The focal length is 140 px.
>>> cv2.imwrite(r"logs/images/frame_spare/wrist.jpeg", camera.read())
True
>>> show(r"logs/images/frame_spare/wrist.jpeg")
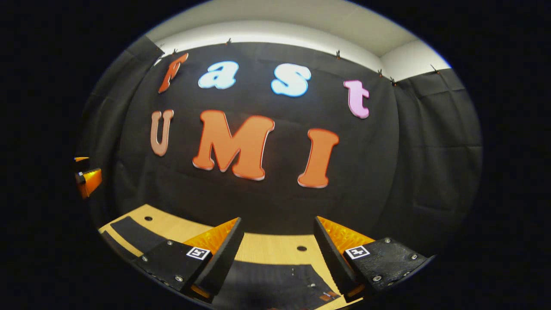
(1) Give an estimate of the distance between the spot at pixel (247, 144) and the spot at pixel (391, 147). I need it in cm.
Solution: roughly 85.8 cm
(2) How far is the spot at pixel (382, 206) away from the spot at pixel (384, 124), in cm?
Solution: roughly 63.2 cm
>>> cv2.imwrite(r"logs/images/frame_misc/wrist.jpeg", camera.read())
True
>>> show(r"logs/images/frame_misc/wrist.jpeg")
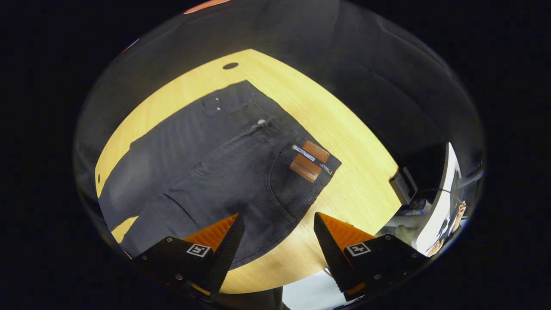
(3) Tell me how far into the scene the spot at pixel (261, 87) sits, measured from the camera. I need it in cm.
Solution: roughly 29.7 cm
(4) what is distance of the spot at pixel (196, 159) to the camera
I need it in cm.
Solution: roughly 21.2 cm
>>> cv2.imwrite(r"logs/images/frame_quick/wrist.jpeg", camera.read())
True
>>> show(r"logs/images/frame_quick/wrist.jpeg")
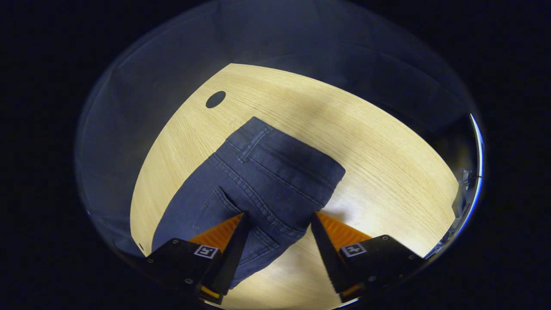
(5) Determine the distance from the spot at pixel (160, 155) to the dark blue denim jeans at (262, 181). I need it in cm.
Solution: roughly 30.9 cm
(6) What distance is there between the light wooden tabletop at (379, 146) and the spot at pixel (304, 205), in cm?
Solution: roughly 14.0 cm
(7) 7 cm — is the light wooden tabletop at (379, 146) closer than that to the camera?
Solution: no
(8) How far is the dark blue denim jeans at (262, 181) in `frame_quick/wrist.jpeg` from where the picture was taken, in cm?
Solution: roughly 17.2 cm
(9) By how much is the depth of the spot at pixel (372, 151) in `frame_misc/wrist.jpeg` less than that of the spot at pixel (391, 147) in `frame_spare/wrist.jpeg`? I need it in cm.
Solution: 40.4 cm
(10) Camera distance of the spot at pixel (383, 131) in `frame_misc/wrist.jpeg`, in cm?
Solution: roughly 70.0 cm
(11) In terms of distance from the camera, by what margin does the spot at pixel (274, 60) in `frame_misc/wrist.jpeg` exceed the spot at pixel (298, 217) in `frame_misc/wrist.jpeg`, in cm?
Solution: roughly 17.4 cm
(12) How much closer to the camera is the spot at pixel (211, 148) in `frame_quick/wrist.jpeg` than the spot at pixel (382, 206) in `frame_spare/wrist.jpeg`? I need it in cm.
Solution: 47.8 cm
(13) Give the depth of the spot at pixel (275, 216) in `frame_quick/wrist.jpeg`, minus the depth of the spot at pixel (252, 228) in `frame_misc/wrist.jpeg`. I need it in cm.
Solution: -2.8 cm
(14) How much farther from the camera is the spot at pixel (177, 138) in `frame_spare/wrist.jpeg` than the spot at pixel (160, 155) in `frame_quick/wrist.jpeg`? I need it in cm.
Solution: 28.4 cm
